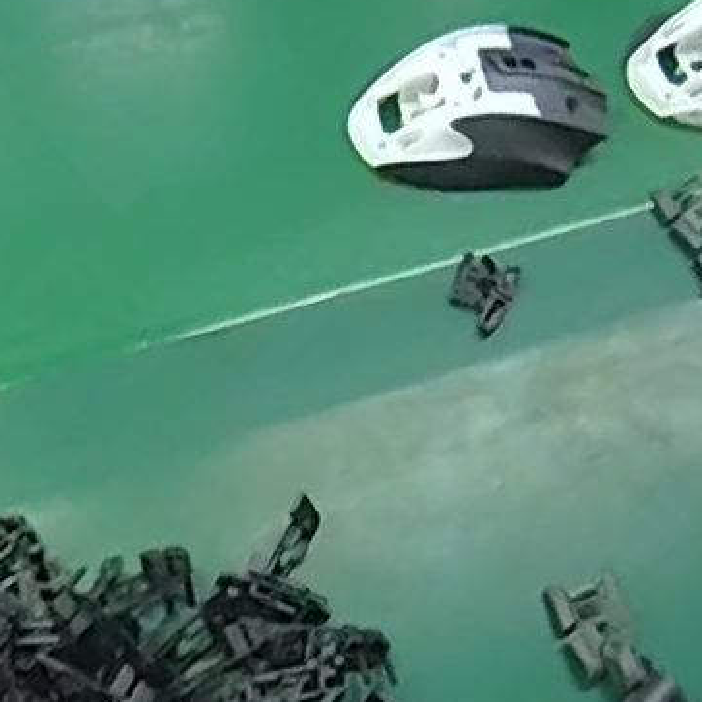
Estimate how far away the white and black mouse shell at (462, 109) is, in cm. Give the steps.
Edges: (345, 119), (609, 107)
Real span ≈ 11.9 cm
Span in the image = sqrt((609 - 345)^2 + (119 - 107)^2) = 264 px
Focal length ≈ 1100 px
Distance = focal length * real span / span in the image = 1100 * 11.9 / 264 = 49.6 cm
